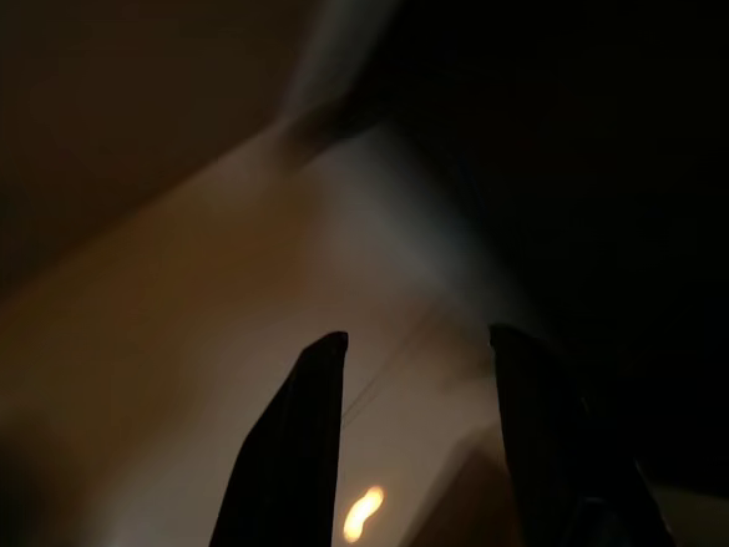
In this picture, how far from the camera is pixel (234,131), in centimetres? Tell me briefly.
=> About 74.8 cm from the camera.
Looking at this photo, what's the depth of pixel (455,196), in centimetres? Tell me briefly.
=> Maybe 77.8 cm.
Please give distance of pixel (171,339) from pixel (375,482). Measure in centimetres. Tell me briefly.
=> Looks like 36.9 cm.
What's the camera's distance to pixel (171,339), in centimetres? Tell me briefly.
=> 76.4 cm, roughly.
Give me the range from the camera to pixel (297,239). Measure in centimetres. Tell me briefly.
=> Close to 77.5 cm.
what depth is pixel (322,217) at
Measure in centimetres. Tell me briefly.
=> Pixel (322,217) sits about 79.5 cm away.
